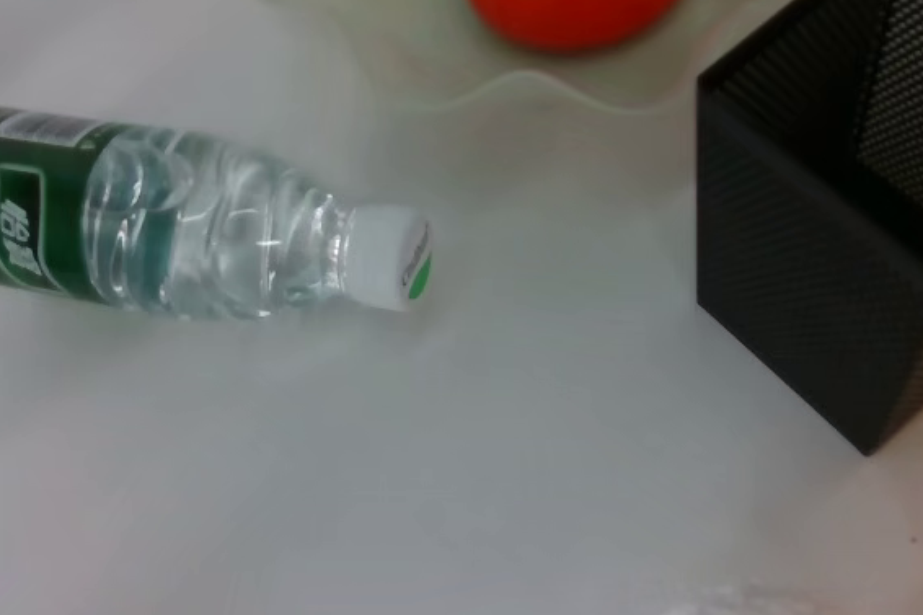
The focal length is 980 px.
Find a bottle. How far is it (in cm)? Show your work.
Pixel: (181, 224)
Edges: (193, 317), (218, 141)
Size in pixels = sqrt((218 - 193)^2 + (317 - 141)^2) = 178 px
Actual size: about 5.6 cm
Distance = focal length * actual size / size in pixels = 980 * 5.6 / 178 = 30.8 cm
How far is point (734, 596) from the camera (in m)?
0.28
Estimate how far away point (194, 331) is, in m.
0.34
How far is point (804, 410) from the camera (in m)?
0.29
